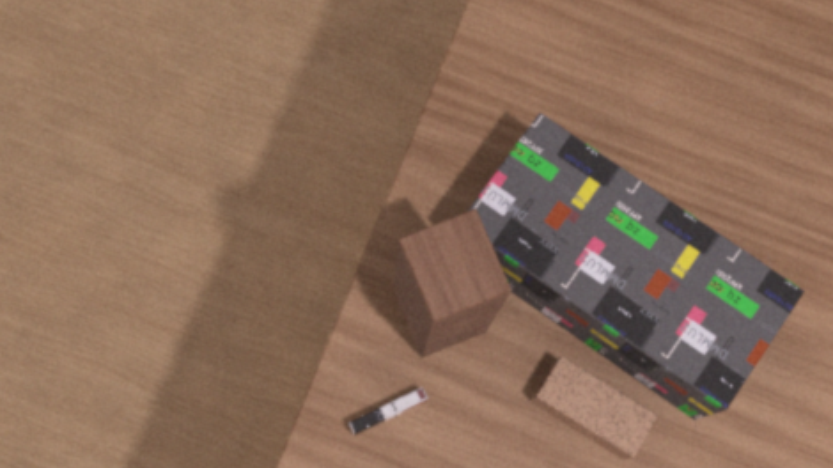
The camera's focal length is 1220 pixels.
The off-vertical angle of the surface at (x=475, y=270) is 90 degrees.
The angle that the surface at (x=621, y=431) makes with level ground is 0 degrees.
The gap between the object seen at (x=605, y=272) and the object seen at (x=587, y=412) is 17 mm.
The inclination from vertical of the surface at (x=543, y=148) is 90 degrees.
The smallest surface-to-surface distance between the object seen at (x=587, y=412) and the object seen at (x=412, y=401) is 65 mm.
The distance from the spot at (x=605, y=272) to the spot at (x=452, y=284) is 121 mm.
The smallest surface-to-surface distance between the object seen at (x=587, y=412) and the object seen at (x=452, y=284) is 46 mm.
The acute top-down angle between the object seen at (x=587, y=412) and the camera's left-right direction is 32 degrees.
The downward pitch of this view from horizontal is 77 degrees.
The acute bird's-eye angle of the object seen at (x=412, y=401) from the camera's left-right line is 26 degrees.
